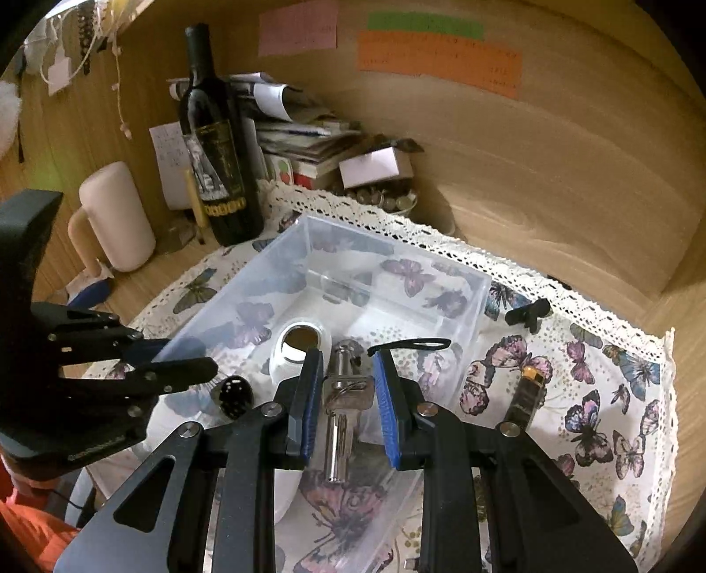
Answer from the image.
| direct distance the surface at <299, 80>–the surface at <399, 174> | 8.9 inches |
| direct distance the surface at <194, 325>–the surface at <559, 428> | 11.6 inches |
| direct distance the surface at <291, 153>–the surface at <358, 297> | 7.2 inches |
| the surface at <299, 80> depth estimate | 12.3 inches |
